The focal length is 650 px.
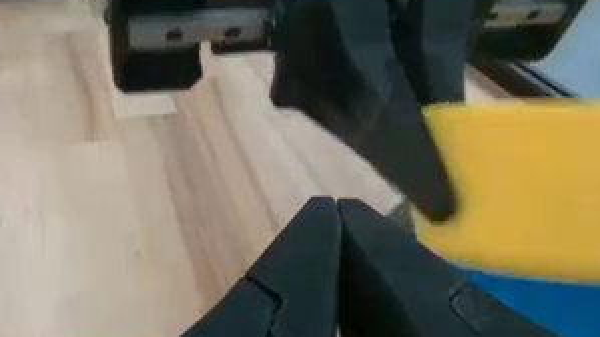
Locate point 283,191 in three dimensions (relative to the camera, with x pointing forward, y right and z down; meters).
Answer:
(0.389, -0.010, 0.013)

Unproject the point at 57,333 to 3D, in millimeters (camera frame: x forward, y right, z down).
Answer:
(291, -107, 72)

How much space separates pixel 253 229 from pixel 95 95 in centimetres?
19.2

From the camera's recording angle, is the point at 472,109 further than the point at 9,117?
No

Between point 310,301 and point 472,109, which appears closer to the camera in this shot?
point 310,301

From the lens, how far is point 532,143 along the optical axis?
0.572 feet

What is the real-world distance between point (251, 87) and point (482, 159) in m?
0.329

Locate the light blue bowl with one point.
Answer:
(590,317)

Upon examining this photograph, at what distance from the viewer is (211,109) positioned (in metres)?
0.467

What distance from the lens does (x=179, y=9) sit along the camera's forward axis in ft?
0.704

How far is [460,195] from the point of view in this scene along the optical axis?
0.632ft

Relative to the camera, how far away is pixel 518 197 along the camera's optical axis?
0.181 meters

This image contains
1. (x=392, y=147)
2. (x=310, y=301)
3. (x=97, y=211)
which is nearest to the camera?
(x=310, y=301)

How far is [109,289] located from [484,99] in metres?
0.312

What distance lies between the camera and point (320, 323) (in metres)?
0.066

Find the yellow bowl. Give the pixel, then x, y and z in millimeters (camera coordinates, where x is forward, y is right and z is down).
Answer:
(594,199), at (171, 76, 8)

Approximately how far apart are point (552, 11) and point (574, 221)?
0.118 meters

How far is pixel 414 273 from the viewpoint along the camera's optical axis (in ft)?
0.256

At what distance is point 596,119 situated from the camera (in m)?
0.165
